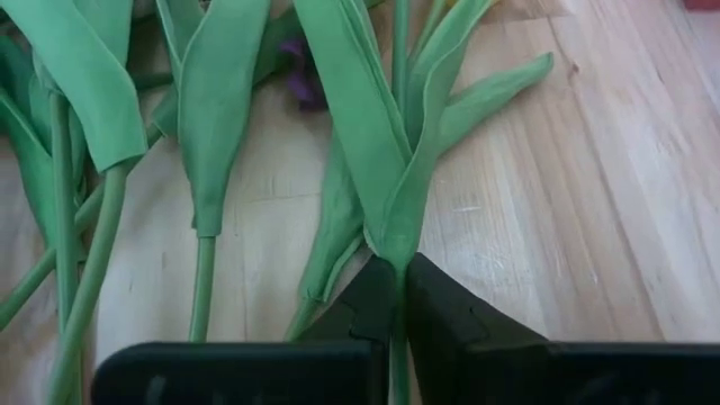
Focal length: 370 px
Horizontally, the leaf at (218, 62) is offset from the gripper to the left.
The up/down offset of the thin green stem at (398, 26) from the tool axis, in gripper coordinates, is 6.7 cm up.
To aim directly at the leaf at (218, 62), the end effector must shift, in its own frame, up.
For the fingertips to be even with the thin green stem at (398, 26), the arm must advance 2.7 cm.
